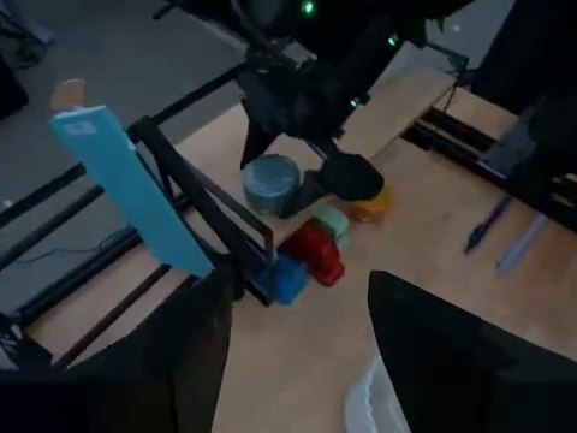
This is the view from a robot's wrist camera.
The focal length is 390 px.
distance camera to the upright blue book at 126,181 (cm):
39
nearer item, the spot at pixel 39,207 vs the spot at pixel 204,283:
spot at pixel 204,283
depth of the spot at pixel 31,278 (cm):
131
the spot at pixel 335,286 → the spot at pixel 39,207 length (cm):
145
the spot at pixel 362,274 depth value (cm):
57
